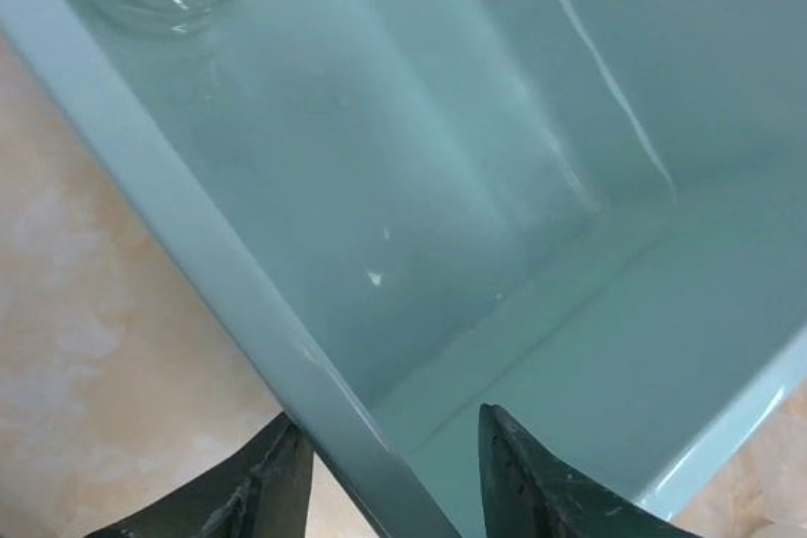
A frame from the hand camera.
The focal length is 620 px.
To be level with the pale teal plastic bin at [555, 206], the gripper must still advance 164mm.
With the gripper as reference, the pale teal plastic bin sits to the right.
